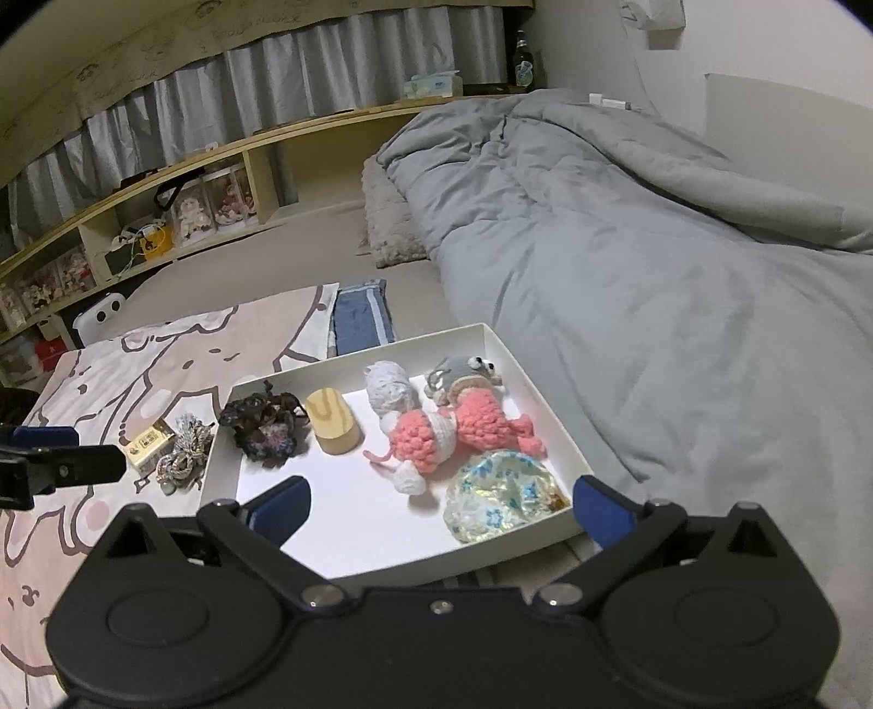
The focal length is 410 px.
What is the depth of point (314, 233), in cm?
101.5
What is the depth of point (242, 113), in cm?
109.6
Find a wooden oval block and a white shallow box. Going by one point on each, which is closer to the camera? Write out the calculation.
Wooden oval block: at (334, 427), depth ~ 39.5 cm
White shallow box: at (365, 533), depth ~ 32.0 cm
Depths: 32.0 < 39.5
Closer to the camera: white shallow box
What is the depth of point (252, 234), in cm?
110.8
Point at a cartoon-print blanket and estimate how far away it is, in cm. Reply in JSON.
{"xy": [110, 390], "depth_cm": 54.4}
